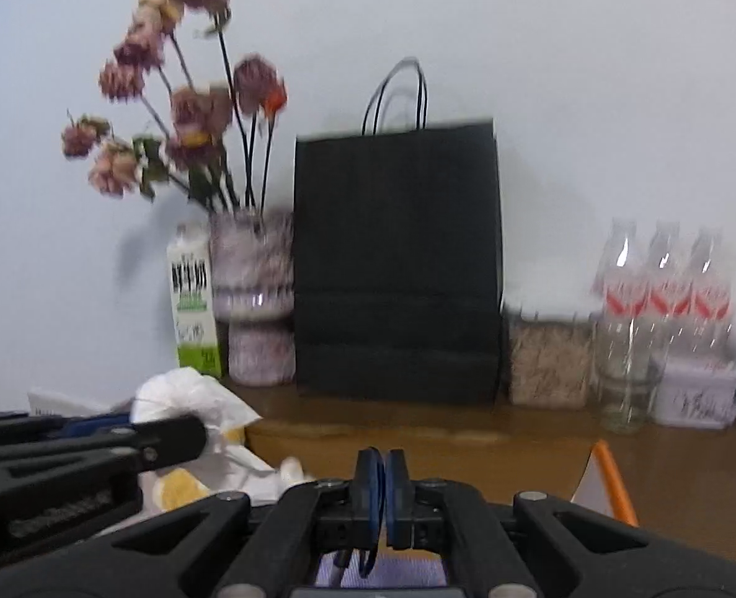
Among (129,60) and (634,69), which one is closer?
(129,60)

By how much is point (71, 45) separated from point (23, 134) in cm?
27.8

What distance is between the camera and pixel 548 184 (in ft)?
1.835

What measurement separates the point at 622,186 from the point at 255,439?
525 millimetres

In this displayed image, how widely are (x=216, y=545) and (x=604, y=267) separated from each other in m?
0.574

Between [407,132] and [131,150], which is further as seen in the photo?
[131,150]

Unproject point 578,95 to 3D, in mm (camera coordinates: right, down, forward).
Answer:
(273, -277, 523)

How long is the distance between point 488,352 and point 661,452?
0.222 meters

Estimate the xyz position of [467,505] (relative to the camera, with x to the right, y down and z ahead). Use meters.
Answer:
(0.020, 0.040, 0.083)

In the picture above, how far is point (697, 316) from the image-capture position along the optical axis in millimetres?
467

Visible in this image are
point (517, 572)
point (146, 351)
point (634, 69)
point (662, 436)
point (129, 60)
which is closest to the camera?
point (517, 572)

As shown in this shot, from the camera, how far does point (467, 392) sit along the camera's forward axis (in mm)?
513

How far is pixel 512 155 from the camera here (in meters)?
0.569

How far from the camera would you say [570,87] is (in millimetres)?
525

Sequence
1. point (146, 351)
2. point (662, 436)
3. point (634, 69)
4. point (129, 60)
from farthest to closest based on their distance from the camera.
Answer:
point (146, 351), point (634, 69), point (129, 60), point (662, 436)

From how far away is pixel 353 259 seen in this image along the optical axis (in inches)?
21.65

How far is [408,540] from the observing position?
0.277 ft

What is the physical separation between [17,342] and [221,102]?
41.65 inches

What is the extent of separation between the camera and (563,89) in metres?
0.528

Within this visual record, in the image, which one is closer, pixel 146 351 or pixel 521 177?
pixel 521 177

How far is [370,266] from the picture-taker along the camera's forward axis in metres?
0.543

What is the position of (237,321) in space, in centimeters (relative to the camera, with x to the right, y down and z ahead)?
(-17.5, 2.9, 60.2)
